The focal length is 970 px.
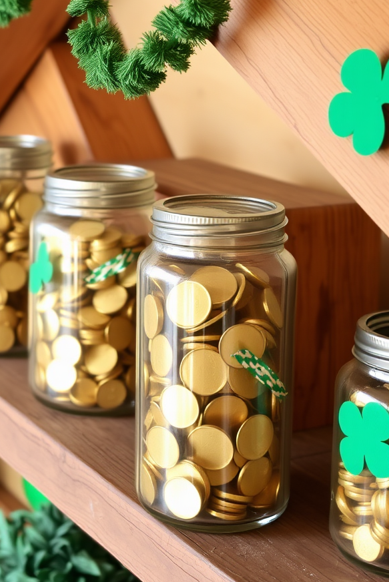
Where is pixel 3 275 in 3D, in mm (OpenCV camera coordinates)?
(-214, -17, 1079)

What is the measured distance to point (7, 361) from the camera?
109 cm

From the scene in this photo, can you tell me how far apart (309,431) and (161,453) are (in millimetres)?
254

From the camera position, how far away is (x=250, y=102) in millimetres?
1140

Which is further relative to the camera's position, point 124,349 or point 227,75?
point 227,75

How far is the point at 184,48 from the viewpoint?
2.20ft

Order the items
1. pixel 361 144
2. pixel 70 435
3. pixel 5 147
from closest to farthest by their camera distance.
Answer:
pixel 361 144, pixel 70 435, pixel 5 147

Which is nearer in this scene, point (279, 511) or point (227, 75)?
point (279, 511)

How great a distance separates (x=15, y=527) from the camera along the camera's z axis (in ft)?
4.18

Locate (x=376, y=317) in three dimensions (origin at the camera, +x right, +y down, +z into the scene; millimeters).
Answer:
(136, 19, 731)

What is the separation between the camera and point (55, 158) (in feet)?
4.36

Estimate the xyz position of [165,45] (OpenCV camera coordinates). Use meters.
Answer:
(-0.02, -0.17, 0.67)

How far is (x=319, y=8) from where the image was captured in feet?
1.97

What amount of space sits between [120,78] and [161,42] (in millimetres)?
45

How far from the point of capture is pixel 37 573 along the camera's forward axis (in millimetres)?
1145

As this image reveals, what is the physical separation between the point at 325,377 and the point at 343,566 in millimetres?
267

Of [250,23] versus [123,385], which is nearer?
[250,23]

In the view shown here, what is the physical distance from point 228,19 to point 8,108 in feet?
2.79

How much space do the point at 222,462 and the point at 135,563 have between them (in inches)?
4.9

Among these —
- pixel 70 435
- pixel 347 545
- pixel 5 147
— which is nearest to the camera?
pixel 347 545

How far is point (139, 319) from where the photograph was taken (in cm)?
76

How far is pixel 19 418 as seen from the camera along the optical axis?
929 mm

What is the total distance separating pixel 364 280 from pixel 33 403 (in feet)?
1.14
